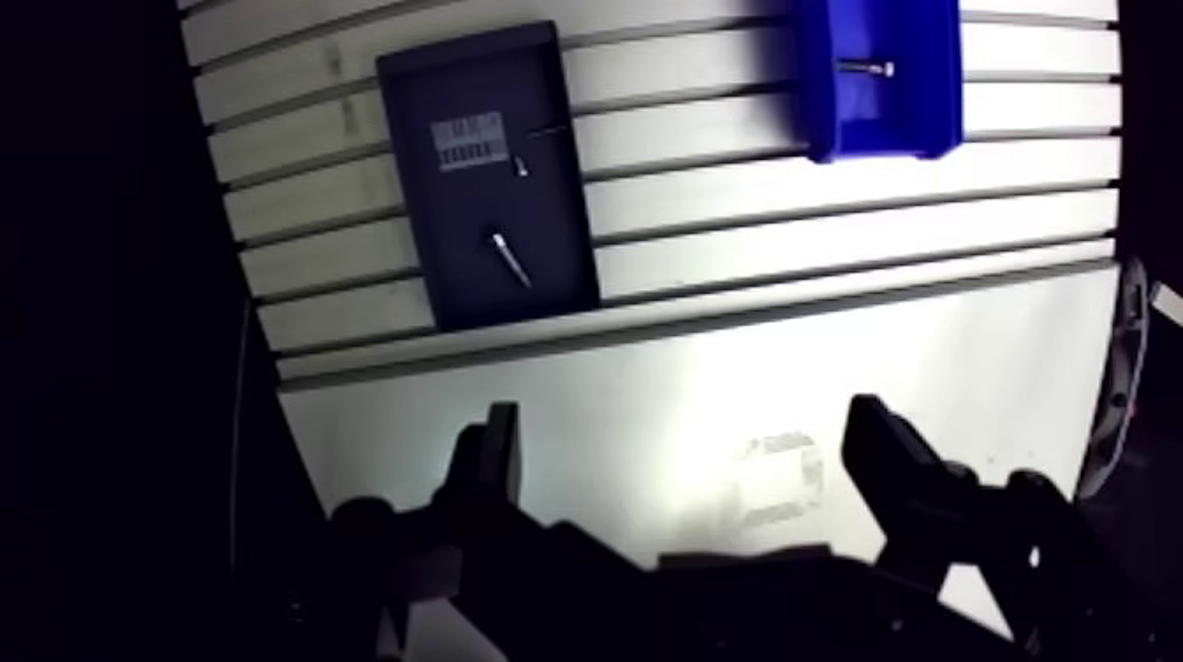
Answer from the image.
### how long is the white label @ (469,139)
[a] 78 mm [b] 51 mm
[b]

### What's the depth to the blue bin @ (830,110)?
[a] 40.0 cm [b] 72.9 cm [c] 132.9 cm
[a]

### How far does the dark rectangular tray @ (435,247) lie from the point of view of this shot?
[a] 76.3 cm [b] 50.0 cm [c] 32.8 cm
[b]

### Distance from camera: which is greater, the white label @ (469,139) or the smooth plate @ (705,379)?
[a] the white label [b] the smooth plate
[b]

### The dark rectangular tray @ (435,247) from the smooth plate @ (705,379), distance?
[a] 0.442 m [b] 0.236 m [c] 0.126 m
[b]

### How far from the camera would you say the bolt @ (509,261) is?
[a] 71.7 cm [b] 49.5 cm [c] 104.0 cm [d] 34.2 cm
[b]

